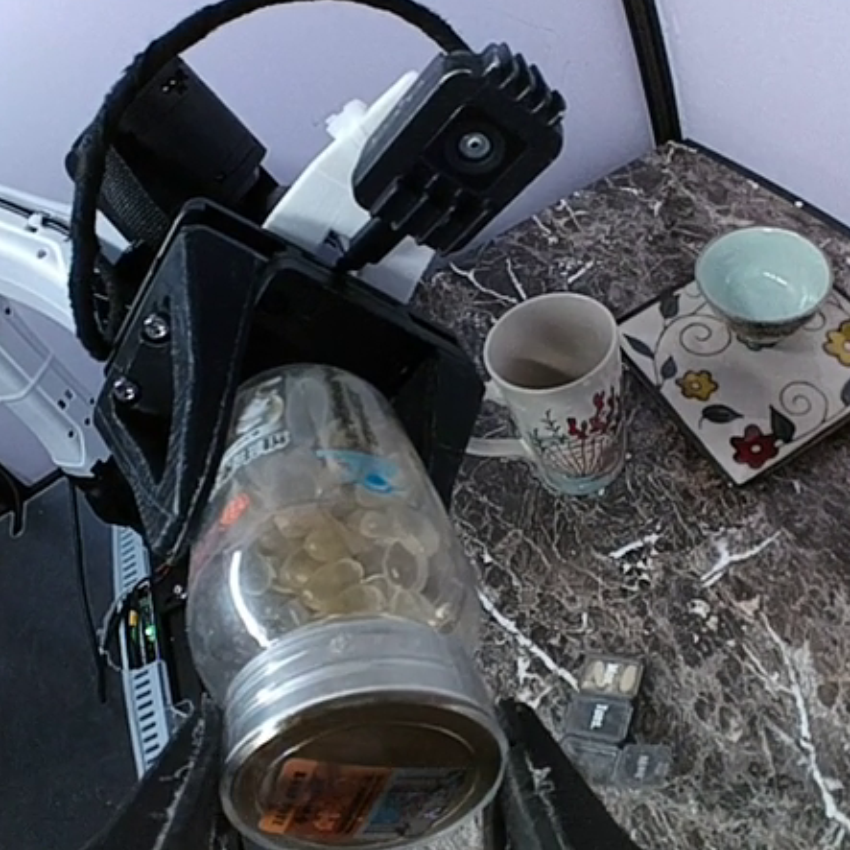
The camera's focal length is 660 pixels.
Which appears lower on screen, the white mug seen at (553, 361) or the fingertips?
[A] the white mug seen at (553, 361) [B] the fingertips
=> B
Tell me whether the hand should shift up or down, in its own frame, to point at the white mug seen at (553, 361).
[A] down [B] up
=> A
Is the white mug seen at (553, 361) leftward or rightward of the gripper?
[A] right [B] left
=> A
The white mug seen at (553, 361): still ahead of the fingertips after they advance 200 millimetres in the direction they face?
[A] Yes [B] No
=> A
